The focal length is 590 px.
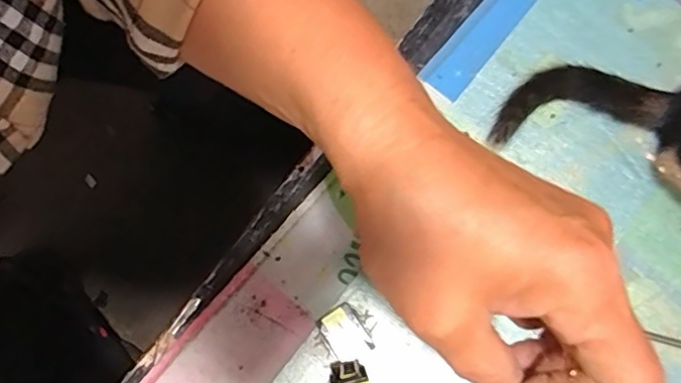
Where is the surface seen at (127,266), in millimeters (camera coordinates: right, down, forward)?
(-271, 96, 739)

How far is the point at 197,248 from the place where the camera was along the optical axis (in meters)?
0.753

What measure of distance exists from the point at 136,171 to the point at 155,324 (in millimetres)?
199

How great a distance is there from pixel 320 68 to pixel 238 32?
0.044 meters

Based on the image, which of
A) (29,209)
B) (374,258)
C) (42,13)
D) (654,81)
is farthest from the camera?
(29,209)

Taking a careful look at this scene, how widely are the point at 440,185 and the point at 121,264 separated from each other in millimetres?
637

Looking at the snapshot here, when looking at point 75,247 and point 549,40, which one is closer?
point 549,40

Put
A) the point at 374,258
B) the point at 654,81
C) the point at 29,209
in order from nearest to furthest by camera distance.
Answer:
the point at 374,258 → the point at 654,81 → the point at 29,209

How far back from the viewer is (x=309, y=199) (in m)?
0.469

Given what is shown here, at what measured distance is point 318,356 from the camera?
43.4cm

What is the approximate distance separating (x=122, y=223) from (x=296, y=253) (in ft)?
1.269

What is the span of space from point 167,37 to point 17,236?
1.932ft

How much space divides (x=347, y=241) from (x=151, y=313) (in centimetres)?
37.5

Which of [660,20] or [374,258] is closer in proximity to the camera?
[374,258]

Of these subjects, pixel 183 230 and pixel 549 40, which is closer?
pixel 549 40

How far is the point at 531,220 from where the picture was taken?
0.602ft

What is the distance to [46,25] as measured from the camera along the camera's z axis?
0.274 meters

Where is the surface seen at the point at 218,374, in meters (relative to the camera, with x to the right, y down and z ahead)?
(-0.091, 0.136, 0.429)

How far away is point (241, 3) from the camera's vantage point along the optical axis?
0.230m

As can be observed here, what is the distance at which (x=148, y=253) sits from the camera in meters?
0.747

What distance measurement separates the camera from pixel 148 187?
2.512 ft

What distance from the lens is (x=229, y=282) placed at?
450mm

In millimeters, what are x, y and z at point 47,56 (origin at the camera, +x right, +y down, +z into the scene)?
(-146, -66, 292)
